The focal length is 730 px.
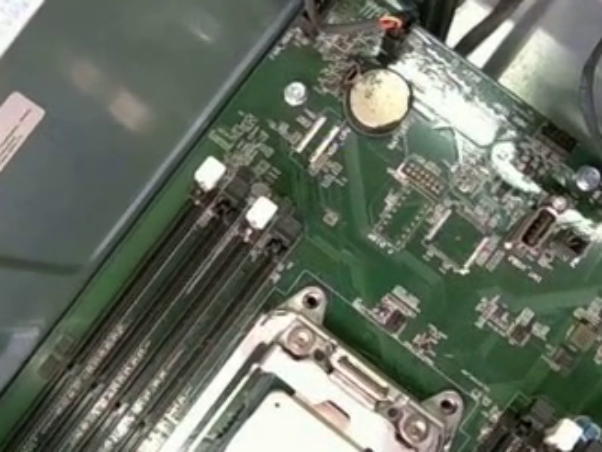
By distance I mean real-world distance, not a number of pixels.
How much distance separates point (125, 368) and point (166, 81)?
0.326 ft

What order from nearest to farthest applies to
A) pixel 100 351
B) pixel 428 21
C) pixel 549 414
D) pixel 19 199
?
pixel 19 199 → pixel 549 414 → pixel 100 351 → pixel 428 21

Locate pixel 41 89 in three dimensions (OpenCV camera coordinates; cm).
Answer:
(-4.9, -2.6, 13.5)

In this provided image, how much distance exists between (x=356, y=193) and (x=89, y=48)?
121mm

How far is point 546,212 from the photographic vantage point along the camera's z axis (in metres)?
0.232

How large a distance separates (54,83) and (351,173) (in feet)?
0.408

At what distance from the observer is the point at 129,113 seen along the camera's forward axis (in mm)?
183

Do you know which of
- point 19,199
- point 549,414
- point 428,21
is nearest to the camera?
point 19,199

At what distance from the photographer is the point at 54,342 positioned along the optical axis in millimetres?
240

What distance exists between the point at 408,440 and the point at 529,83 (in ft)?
0.431

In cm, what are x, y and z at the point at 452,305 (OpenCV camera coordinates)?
(5.0, 2.6, 24.1)

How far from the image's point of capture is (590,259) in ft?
0.795

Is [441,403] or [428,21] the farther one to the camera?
[428,21]

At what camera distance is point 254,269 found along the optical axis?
0.784 feet

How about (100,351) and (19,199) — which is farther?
(100,351)

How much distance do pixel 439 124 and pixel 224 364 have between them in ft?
0.353

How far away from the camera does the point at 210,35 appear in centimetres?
19.7

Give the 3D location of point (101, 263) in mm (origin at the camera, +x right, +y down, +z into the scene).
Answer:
(-67, 13, 243)

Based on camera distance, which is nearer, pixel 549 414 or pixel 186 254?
pixel 549 414

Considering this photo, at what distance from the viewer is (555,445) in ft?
0.719

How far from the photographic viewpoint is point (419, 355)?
0.239 meters

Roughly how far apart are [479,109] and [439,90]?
15 mm

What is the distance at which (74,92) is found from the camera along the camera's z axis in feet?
0.488
